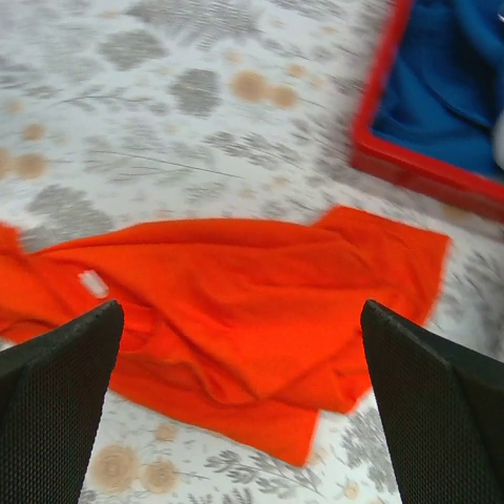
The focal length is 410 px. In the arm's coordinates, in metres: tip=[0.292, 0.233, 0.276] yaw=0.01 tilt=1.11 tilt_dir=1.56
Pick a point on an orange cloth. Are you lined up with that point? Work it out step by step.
Orange cloth: at (242, 343)
Spot straight below the gripper: (228, 338)
Gap right in the picture ~ 0.012 m
Gap up in the picture ~ -0.004 m
Picture right, in the arm's axes = (cos(yaw), sin(yaw)) = (cos(0.01), sin(0.01)) = (1.000, 0.010)
Picture up, in the arm's axes = (-sin(yaw), cos(yaw)) = (-0.010, 1.000)
Move = gap right * picture right + gap up * picture up = 0.012 * (1.000, 0.010) + (-0.004) * (-0.010, 1.000) = (0.012, -0.004) m
Target = tip + move = (0.292, 0.233) + (0.012, -0.004) = (0.304, 0.229) m
Distance to move = sqrt(0.012**2 + (-0.004)**2) = 0.013 m
Lined up (within 0.02 m)? 0.013 < 0.02, so yes
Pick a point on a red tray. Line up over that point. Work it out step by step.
Red tray: at (377, 156)
Spot straight below the gripper: (228, 338)
Gap right in the picture ~ 0.132 m
Gap up in the picture ~ 0.161 m
Picture right, in the arm's axes = (cos(yaw), sin(yaw)) = (cos(0.01), sin(0.01)) = (1.000, 0.010)
Picture up, in the arm's axes = (-sin(yaw), cos(yaw)) = (-0.010, 1.000)
Move = gap right * picture right + gap up * picture up = 0.132 * (1.000, 0.010) + 0.161 * (-0.010, 1.000) = (0.130, 0.162) m
Target = tip + move = (0.292, 0.233) + (0.130, 0.162) = (0.422, 0.395) m
Distance to move = sqrt(0.130**2 + 0.162**2) = 0.208 m
Lined up before moving (within 0.02 m)? 0.208 >= 0.02, so no
